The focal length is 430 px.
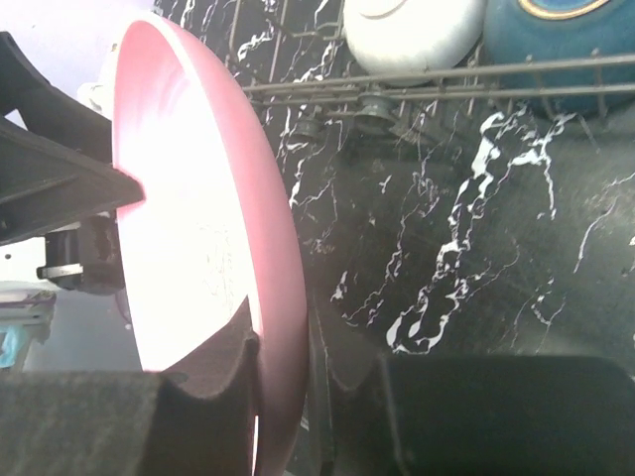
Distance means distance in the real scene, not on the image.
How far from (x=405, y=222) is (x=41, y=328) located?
2.411ft

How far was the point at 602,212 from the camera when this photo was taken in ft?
0.952

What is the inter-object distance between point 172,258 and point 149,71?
3.76 inches

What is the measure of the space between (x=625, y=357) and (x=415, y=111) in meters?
0.235

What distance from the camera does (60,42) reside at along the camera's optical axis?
62.0 cm

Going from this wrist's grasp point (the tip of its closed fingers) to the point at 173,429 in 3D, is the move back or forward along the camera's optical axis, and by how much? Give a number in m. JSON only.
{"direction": "back", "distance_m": 0.110}

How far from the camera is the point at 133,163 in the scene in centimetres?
23.2

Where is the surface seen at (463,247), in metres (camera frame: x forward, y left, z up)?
(0.340, -0.113, -0.007)

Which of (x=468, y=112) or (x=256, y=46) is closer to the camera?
(x=468, y=112)

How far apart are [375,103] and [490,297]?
0.563ft

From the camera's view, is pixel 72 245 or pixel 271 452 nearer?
pixel 271 452

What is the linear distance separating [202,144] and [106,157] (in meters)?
0.175

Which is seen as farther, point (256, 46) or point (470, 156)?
point (256, 46)

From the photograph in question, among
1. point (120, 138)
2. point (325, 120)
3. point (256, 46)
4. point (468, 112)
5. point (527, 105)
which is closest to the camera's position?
point (120, 138)

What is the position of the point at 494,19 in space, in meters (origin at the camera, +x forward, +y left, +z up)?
(0.281, -0.113, 0.140)

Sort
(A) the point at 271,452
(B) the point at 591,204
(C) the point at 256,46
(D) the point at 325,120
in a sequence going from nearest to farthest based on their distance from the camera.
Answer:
(A) the point at 271,452
(B) the point at 591,204
(D) the point at 325,120
(C) the point at 256,46

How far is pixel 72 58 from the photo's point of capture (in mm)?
640

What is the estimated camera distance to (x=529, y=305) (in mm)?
309

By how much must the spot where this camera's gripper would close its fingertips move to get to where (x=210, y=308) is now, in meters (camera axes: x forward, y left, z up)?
(0.067, 0.045, -0.016)

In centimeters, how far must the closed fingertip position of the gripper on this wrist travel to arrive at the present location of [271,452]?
5.3

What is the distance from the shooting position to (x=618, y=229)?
0.284m

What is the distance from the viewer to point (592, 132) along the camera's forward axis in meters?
0.298

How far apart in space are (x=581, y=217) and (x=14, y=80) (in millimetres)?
396

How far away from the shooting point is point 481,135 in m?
0.341

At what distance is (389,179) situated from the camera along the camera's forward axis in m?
0.383

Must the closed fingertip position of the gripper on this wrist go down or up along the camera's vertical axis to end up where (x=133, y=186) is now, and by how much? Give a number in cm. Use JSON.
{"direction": "up", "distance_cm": 4.9}

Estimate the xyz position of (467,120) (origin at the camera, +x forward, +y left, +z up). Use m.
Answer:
(0.348, -0.119, 0.093)
